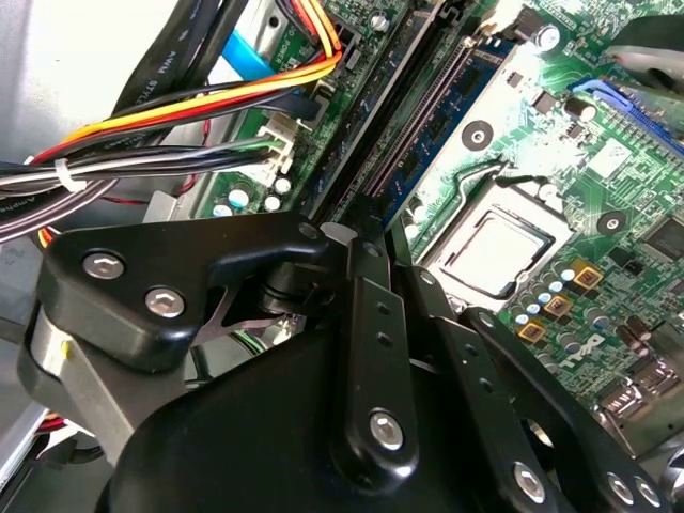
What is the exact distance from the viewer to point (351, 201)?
168mm

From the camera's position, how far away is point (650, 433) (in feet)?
0.709

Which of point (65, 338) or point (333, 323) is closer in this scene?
point (65, 338)

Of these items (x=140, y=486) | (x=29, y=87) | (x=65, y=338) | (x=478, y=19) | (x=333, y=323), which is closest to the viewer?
(x=140, y=486)

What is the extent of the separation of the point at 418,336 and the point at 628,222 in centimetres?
13.2

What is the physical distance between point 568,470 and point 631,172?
0.132 metres

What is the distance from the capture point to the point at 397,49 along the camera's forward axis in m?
0.130

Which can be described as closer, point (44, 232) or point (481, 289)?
point (44, 232)

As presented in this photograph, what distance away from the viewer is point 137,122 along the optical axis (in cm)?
10.7

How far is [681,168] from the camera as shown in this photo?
16.8 cm

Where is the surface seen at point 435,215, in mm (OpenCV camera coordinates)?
(40, -16, 177)

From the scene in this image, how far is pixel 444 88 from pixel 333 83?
3.8cm

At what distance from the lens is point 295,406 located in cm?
7.1

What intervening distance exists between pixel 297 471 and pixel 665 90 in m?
0.136

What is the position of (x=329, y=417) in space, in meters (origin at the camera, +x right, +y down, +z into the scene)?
(-0.002, 0.028, 0.072)

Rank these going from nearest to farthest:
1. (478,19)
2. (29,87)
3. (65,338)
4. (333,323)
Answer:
(65,338) < (333,323) < (478,19) < (29,87)

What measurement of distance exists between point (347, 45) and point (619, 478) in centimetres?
13.2

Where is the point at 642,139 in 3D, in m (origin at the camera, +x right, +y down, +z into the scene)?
(0.117, -0.044, 0.162)

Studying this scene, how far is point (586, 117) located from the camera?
0.482 feet

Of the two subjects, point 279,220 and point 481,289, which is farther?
point 481,289

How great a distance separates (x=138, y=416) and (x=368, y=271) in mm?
67

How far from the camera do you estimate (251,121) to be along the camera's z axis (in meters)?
0.156

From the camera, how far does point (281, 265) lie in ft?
0.357
